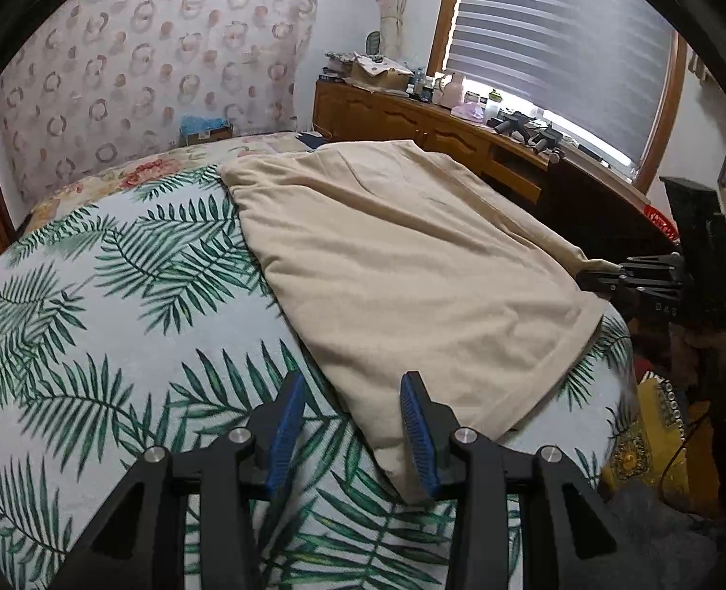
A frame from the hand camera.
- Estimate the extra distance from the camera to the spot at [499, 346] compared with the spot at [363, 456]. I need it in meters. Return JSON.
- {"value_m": 0.03}
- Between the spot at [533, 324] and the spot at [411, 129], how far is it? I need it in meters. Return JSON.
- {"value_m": 1.51}
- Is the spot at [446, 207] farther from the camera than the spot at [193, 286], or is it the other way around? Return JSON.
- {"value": "spot at [446, 207]"}
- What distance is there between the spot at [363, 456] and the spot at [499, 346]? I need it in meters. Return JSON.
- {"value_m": 0.10}
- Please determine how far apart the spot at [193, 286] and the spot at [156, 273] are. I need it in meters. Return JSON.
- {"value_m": 0.04}
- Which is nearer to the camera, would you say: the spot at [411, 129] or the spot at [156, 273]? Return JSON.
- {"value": "spot at [156, 273]"}
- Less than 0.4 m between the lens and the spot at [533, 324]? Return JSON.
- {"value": true}
